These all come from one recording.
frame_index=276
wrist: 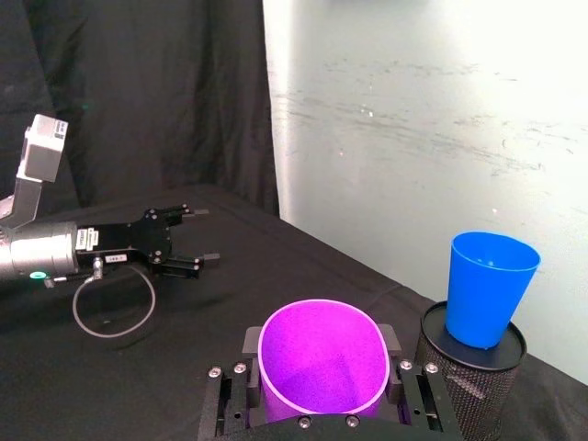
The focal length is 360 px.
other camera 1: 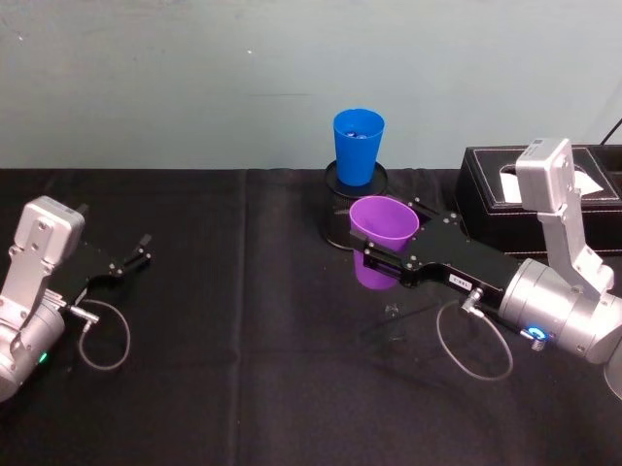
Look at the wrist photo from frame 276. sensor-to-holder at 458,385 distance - 0.29 meters.
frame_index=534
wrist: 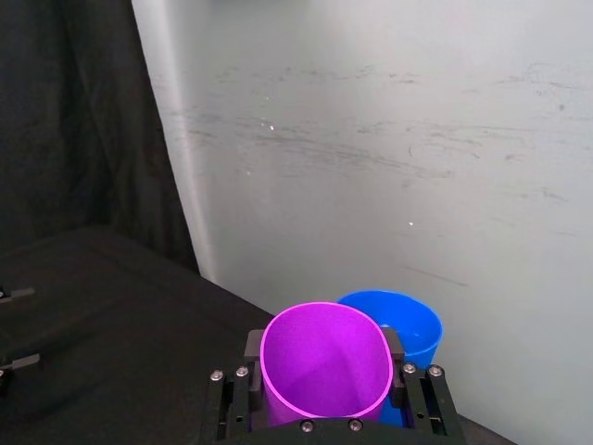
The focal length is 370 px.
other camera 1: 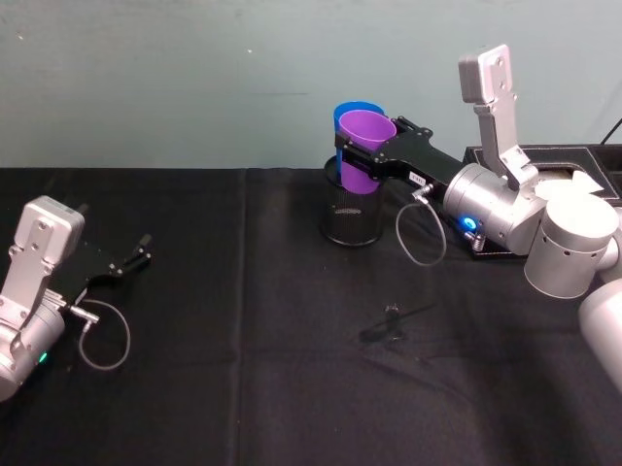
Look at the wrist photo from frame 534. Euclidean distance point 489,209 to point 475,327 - 0.22 meters.
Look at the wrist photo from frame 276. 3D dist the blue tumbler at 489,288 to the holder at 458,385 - 0.09 meters.
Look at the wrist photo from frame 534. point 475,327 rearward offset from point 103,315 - 0.13 meters.
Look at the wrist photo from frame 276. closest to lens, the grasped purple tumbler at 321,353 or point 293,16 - The grasped purple tumbler at 321,353.
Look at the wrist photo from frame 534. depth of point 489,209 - 0.55 meters.
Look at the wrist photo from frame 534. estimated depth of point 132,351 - 0.44 meters.
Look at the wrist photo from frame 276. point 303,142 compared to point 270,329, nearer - Point 270,329.
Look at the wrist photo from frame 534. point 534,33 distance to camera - 0.44 meters.
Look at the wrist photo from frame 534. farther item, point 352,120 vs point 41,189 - Point 41,189.
